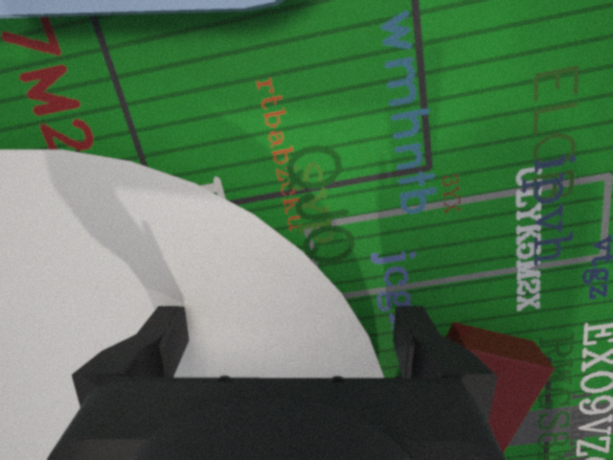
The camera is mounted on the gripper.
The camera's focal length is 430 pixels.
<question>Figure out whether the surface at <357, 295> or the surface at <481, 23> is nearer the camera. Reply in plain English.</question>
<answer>The closer one is the surface at <481, 23>.</answer>
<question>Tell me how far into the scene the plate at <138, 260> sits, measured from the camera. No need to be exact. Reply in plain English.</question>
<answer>Roughly 17 cm from the viewpoint.</answer>
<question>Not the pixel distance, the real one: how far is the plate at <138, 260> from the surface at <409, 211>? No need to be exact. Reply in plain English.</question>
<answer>approx 11 cm</answer>
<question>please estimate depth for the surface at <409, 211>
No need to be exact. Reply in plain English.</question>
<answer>The camera is 17 cm from the surface at <409, 211>.</answer>
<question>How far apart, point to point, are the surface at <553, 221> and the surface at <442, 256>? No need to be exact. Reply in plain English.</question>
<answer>Straight line: 4 cm.</answer>
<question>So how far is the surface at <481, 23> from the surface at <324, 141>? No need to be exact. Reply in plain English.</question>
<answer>The distance is about 6 cm.</answer>
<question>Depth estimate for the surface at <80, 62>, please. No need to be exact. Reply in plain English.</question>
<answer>15 cm or so.</answer>
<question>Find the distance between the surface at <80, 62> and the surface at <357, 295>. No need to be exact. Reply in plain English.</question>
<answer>Roughly 14 cm in a straight line.</answer>
